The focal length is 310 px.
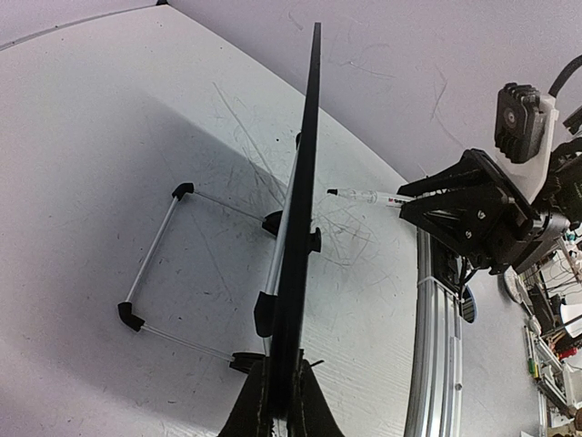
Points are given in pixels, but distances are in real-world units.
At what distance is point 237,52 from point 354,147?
306 millimetres

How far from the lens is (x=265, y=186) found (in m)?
0.389

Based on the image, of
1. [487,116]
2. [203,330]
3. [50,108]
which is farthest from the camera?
[487,116]

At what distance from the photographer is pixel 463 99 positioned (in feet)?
1.720

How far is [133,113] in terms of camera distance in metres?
0.334

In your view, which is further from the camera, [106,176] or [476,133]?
[476,133]

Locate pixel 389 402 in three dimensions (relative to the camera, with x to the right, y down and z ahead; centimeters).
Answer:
(12.4, 22.1, 30.0)

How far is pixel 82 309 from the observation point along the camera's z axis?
19.7 cm

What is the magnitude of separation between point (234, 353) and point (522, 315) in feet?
2.836

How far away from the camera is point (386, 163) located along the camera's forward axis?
0.636 m

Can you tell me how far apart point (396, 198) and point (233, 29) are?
0.573 metres

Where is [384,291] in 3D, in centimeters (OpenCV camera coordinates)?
(13.9, 10.8, 40.2)

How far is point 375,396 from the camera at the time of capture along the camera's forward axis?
0.295 meters

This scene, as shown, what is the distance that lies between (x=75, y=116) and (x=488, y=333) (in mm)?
773

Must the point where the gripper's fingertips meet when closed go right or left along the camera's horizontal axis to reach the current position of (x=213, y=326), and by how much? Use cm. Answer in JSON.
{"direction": "left", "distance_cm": 6.1}

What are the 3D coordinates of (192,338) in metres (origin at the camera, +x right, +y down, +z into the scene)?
(-0.076, 0.104, 0.236)

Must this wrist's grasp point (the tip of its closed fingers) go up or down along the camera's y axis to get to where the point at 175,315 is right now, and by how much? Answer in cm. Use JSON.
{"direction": "down", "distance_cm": 3.4}

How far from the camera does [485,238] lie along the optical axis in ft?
0.707

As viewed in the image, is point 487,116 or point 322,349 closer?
point 322,349

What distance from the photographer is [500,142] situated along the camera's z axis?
0.192 meters

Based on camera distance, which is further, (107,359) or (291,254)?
(107,359)

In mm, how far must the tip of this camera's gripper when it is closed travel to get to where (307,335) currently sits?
219

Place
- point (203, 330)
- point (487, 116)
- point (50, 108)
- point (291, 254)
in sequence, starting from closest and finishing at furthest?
point (291, 254) → point (203, 330) → point (50, 108) → point (487, 116)

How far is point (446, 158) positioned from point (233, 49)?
510 millimetres

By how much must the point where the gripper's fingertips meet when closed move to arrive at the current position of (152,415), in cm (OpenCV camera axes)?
(-9.8, 9.9, 8.8)

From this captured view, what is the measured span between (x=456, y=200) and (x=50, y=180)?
1.138ft

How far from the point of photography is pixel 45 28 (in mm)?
324
